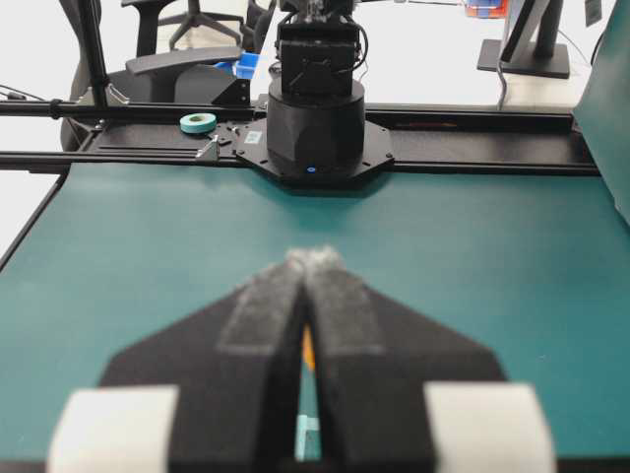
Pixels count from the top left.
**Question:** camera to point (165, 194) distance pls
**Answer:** 75.1cm.

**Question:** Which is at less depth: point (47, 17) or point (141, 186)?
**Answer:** Point (141, 186).

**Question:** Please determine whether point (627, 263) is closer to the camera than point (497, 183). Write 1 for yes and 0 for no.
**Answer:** 1

